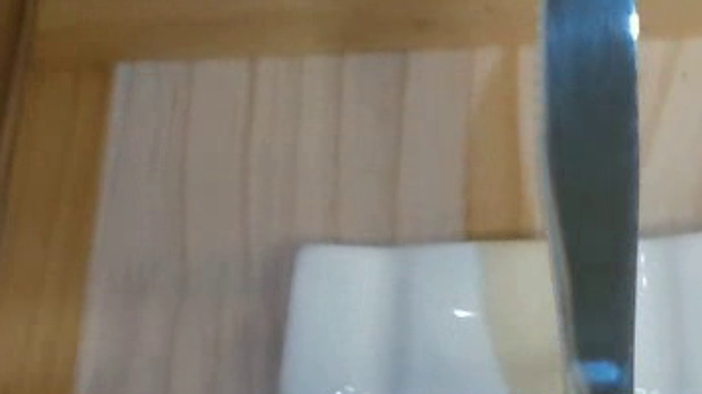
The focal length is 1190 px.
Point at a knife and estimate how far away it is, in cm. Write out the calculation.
Position in the image: (590, 32)
Edge pixels: (543, 153), (638, 153)
Size in pixels = 638 − 543 = 95 px
Physical size ≈ 1.3 cm
Distance = focal length × physical size / size in pixels = 1190 × 1.3 / 95 = 16.3 cm
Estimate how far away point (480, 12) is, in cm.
29.9
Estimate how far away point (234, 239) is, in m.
0.301
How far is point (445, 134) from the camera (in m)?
0.305
